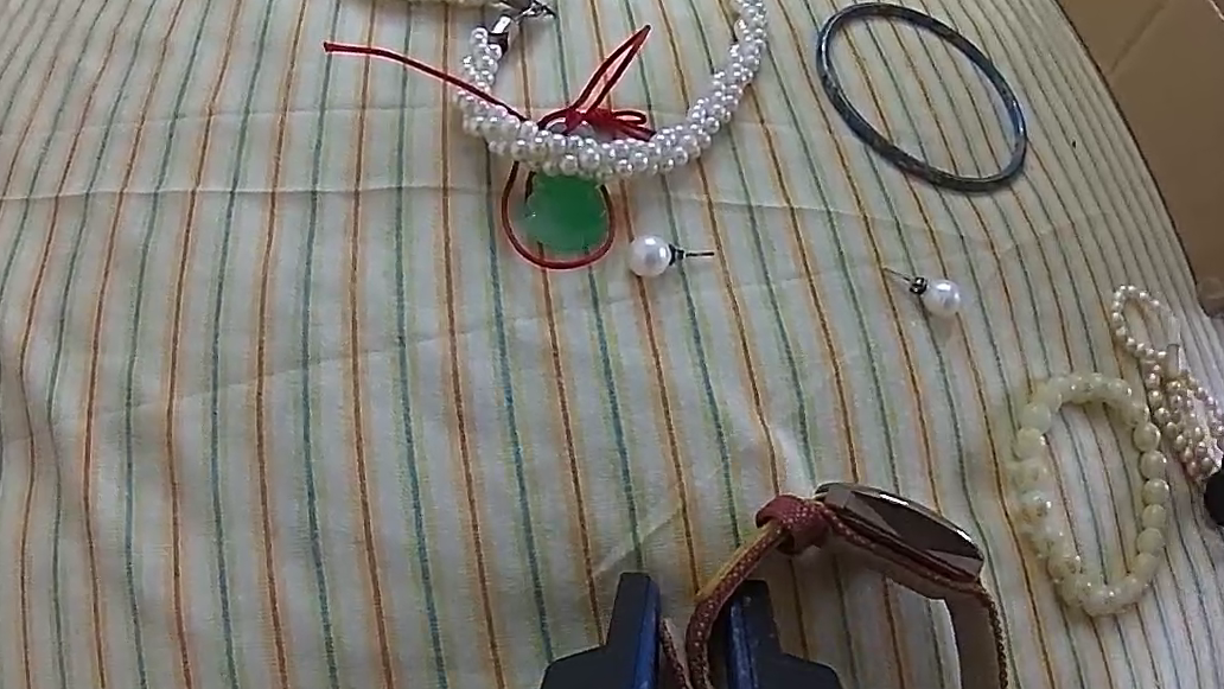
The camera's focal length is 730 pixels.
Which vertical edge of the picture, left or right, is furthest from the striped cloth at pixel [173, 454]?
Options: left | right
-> right
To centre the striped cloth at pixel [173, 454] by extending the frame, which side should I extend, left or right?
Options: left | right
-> left
